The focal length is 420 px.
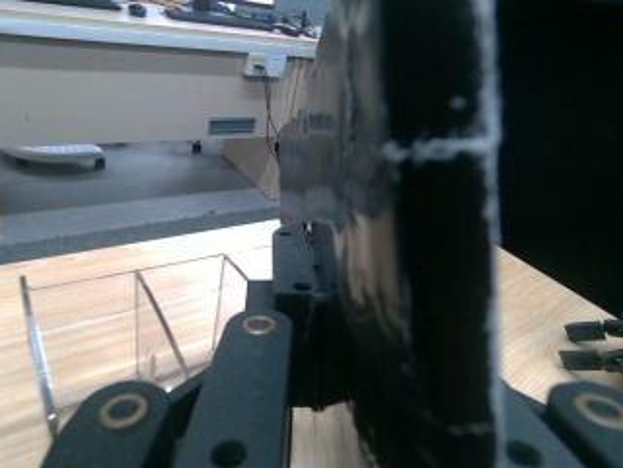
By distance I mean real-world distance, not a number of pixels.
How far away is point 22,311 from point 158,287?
0.186 m

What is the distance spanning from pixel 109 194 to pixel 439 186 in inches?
78.99

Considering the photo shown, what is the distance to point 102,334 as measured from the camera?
0.420 m

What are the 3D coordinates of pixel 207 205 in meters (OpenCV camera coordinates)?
(-0.483, -0.131, 1.919)

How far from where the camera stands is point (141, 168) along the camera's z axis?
209.4cm

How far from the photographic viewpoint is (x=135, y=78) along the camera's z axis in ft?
4.700

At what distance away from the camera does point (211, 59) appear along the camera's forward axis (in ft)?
5.119

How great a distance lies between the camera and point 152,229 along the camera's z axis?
1.659 meters

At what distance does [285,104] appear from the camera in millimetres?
1876

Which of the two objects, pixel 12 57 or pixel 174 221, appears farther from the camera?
pixel 174 221

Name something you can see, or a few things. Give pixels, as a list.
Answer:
- magazine (403, 242)
- rack (123, 322)

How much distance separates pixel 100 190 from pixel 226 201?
57.3 centimetres

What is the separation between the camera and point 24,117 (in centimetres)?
129.2

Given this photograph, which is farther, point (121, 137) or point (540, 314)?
point (121, 137)

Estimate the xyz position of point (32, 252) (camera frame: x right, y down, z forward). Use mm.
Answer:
(-972, 64, 1381)

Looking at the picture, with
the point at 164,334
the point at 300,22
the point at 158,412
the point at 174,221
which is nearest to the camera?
the point at 158,412

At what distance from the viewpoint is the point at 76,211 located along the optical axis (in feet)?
5.404

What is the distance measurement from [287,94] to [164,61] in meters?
0.569
